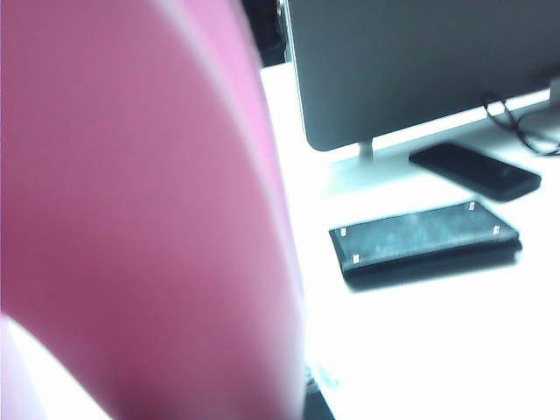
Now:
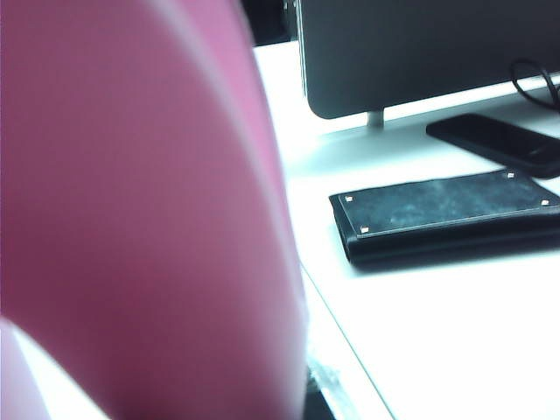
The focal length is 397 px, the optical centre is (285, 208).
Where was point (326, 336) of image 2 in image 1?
[330, 343]
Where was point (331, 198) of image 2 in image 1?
[330, 232]
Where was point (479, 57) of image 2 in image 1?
[452, 90]
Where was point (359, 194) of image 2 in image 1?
[351, 228]
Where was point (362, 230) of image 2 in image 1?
[354, 257]
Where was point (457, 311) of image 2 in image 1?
[426, 319]
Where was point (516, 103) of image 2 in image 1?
[487, 127]
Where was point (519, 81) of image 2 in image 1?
[489, 106]
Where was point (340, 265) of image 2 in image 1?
[338, 284]
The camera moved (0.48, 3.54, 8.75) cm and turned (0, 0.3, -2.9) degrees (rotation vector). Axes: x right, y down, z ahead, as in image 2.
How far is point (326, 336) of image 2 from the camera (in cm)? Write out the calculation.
In image 1: (330, 343)
Lens distortion: small
With the camera's turn undone = (330, 343) rotated by (0, -0.3, 2.9) degrees = (321, 345)
Shift in y = 345 - 336 = 9 px, too small to triangulate
Estimated depth ≈ 25.1 cm
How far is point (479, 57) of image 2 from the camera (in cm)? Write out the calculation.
In image 1: (452, 90)
Lens distortion: small
With the camera's turn undone = (452, 90) rotated by (0, -0.3, 2.9) degrees = (455, 99)
Shift in y = 99 - 57 = 42 px
Pixels from centre = 99 - 208 = -109 px
Depth = (focal length * move down - pixels from centre * move ahead) / shift = (397 * 3.54 - (-109) * 8.75) / 42 = (1405.38 - (-953.75)) / 42 = 2359.13 / 42 = 56.2 cm
